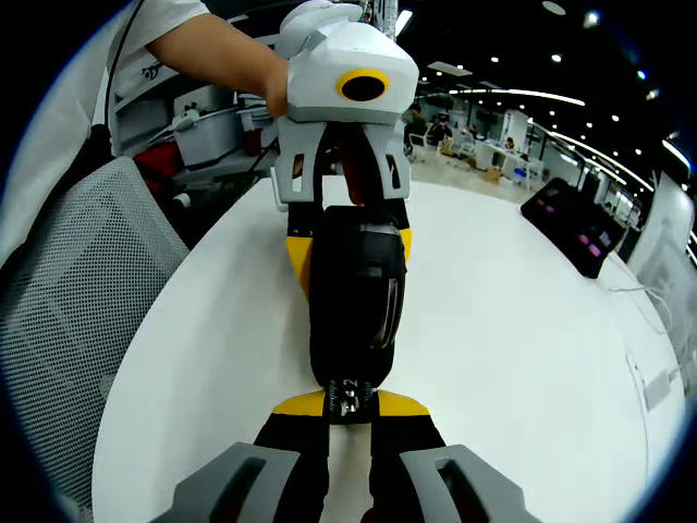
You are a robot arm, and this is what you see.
| the black bag at pixel 354,288 or the spot at 269,372 in front | the black bag at pixel 354,288 |
| the hook at pixel 352,398 distance to camera | 11.3 cm |
| the spot at 432,284 camera distance | 22.1 cm |
| distance between the black bag at pixel 354,288 and the hook at pixel 352,398 | 6.3 cm |
| the spot at 155,253 depth value | 20.5 cm |
| the spot at 297,146 distance from viewpoint | 13.6 cm |
| depth diff the spot at 435,292 - the spot at 374,264 | 11.9 cm |
